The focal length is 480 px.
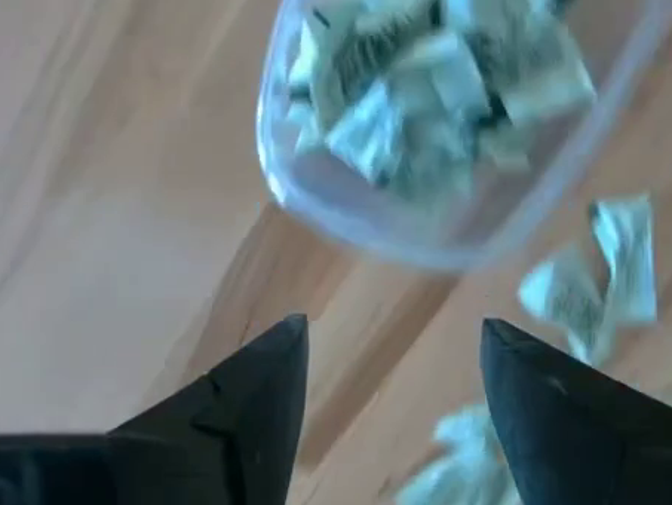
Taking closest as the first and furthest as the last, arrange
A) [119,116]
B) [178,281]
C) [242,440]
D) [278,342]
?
1. [242,440]
2. [278,342]
3. [119,116]
4. [178,281]

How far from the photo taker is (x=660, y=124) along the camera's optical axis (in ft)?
0.637

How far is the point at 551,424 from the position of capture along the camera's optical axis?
0.254 ft

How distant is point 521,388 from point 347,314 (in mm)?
120

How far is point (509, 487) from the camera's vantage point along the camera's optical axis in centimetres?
24.2

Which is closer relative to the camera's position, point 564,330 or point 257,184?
point 257,184

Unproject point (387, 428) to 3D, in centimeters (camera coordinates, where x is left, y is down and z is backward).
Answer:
(-2.5, 8.3, -22.5)

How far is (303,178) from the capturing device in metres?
0.184

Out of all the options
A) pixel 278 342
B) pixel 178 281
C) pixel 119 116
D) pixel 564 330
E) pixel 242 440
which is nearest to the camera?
pixel 242 440

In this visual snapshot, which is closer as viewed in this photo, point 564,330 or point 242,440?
point 242,440

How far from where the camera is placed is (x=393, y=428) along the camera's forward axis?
0.225m

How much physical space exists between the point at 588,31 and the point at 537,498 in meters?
0.172

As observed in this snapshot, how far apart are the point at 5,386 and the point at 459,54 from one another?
0.213m

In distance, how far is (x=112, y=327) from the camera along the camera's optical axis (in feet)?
0.636

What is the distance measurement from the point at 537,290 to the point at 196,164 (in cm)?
15.0

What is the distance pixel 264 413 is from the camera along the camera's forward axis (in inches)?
2.99

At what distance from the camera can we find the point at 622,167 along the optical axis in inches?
7.80

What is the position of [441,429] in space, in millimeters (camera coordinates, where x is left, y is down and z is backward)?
(-51, 86, -228)

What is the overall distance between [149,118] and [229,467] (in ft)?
0.468

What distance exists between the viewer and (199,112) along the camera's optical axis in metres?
0.173

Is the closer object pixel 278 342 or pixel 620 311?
pixel 278 342

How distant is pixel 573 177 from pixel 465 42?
81 millimetres

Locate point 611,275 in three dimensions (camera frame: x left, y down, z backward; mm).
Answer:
(-124, 10, -210)
